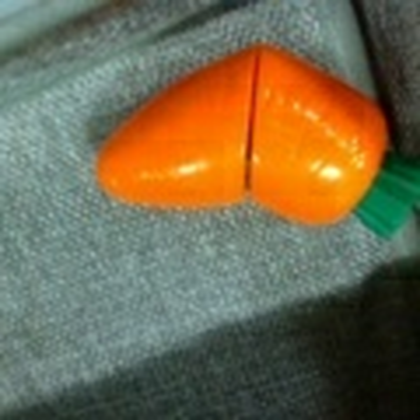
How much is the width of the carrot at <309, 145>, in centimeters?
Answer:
3.2 centimeters.
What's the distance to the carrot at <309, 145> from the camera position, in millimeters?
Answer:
113 millimeters.
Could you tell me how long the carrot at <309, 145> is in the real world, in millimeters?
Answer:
58 millimeters.
